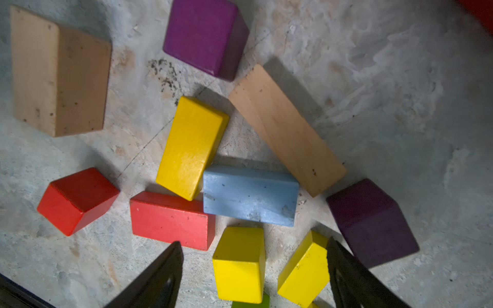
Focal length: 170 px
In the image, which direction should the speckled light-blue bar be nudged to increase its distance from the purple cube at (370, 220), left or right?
left
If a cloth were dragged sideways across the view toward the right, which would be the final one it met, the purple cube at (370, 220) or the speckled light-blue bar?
the purple cube
